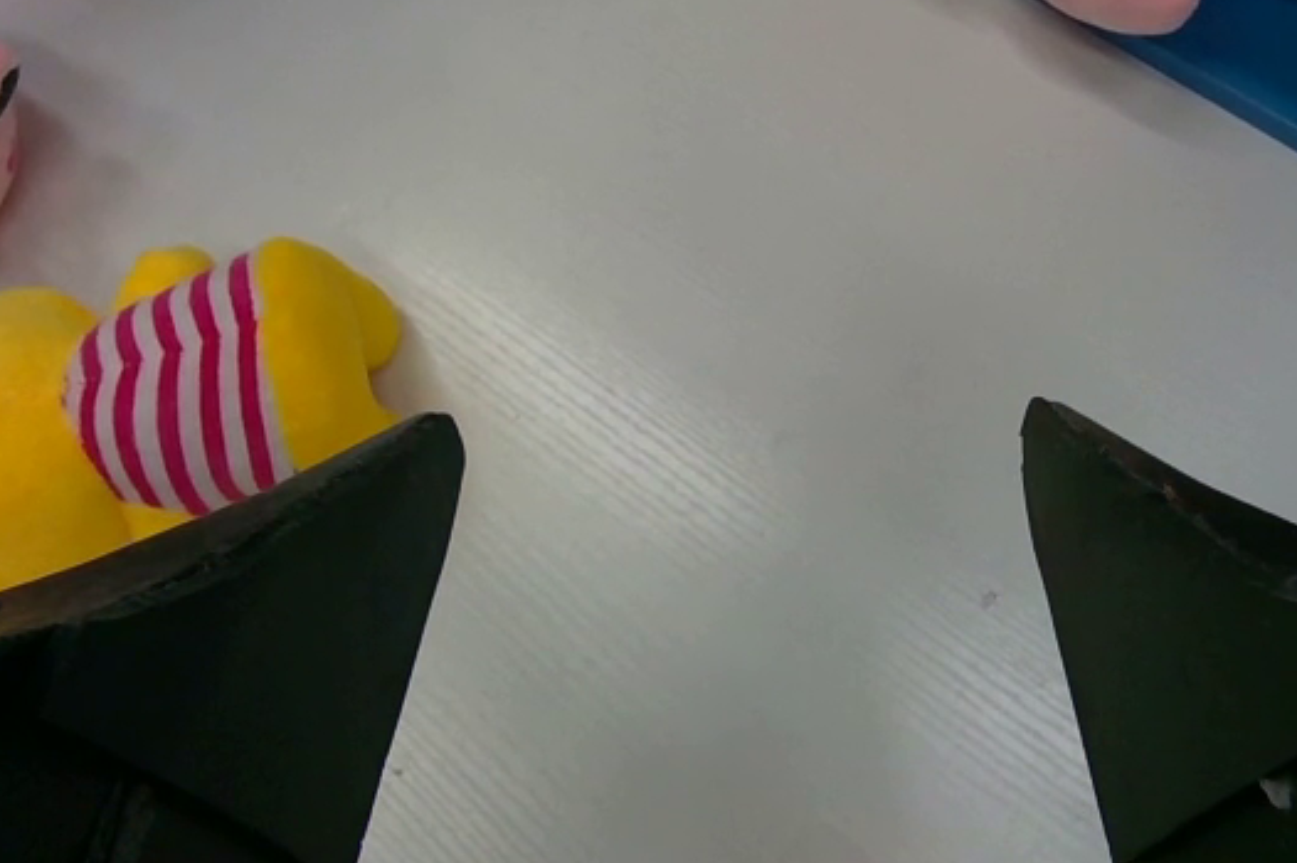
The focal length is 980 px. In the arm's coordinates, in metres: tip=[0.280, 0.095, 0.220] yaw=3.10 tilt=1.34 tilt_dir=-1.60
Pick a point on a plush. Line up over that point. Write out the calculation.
Plush: at (134, 420)
Where the gripper would land: (790, 625)
Error right in the picture ≈ -0.189 m
Error up in the picture ≈ 0.048 m
Picture right, in the arm's axes = (cos(yaw), sin(yaw)) = (cos(3.10), sin(3.10)) = (-0.999, 0.042)
Picture up, in the arm's axes = (-sin(yaw), cos(yaw)) = (-0.042, -0.999)
Move = error right × picture right + error up × picture up = -0.189 × (-0.999, 0.042) + 0.048 × (-0.042, -0.999) = (0.187, -0.056) m
Target = tip + move = (0.280, 0.095) + (0.187, -0.056) = (0.467, 0.039) m
Length of the move = √(0.187² + (-0.056)²) = 0.195 m
Lined up to begin with (within 0.02 m)? 0.195 ≥ 0.02, so no
